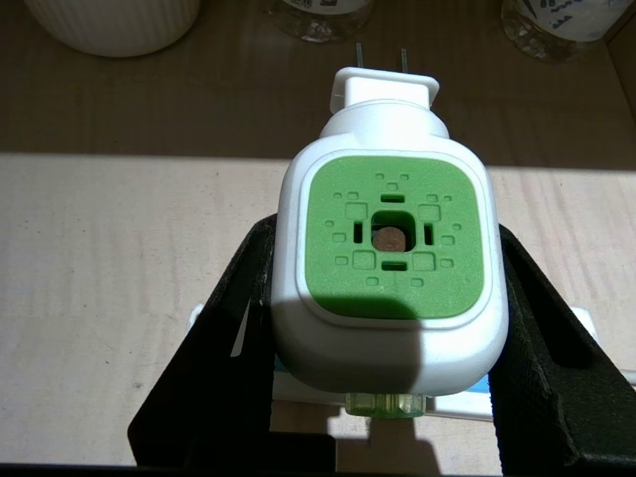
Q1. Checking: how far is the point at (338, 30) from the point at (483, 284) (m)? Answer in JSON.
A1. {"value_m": 0.220}

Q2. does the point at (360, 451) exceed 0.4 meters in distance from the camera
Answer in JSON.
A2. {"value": false}

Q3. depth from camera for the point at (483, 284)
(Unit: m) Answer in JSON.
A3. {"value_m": 0.079}

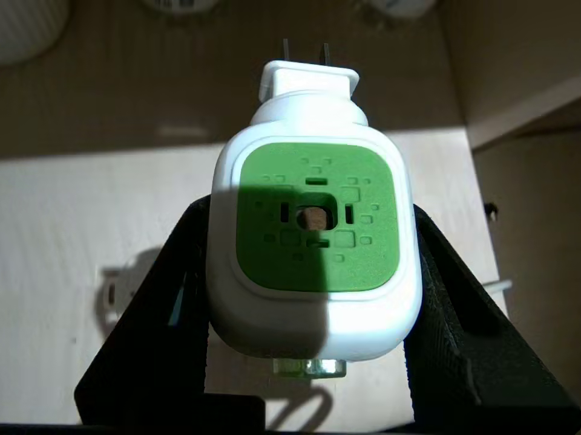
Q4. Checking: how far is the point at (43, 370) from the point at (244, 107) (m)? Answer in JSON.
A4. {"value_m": 0.202}

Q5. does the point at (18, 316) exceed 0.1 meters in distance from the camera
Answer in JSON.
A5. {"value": true}

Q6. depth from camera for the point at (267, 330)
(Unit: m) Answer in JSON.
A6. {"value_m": 0.076}

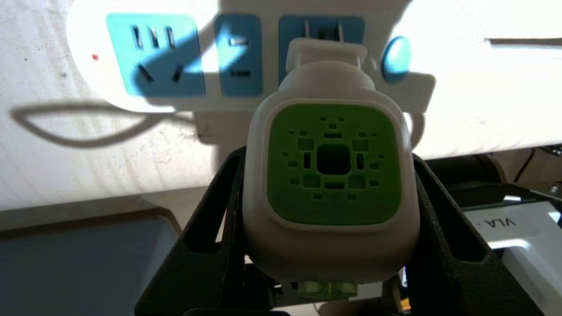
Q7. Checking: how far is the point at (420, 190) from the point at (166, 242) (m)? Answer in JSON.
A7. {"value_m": 1.278}

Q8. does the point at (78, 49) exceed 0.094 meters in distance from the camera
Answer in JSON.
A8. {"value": true}

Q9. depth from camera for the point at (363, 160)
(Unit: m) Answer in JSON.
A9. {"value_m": 0.094}

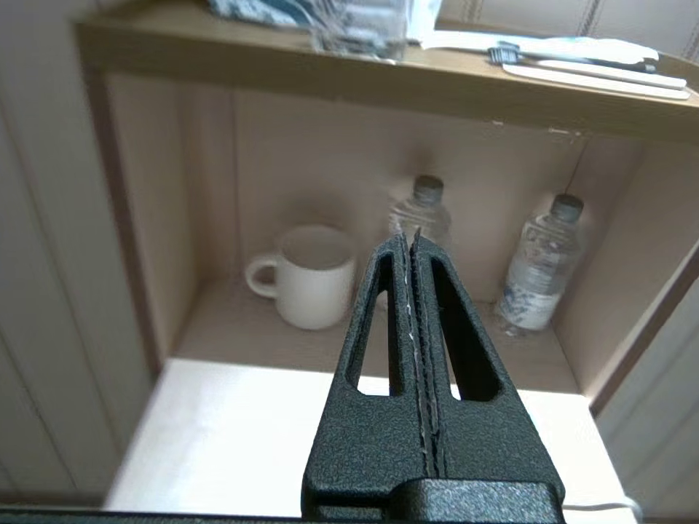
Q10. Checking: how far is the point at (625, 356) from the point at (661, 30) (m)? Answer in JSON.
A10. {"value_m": 0.294}

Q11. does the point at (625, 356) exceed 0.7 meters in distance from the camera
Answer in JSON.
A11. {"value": false}

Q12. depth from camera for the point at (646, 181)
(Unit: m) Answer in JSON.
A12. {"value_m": 0.416}

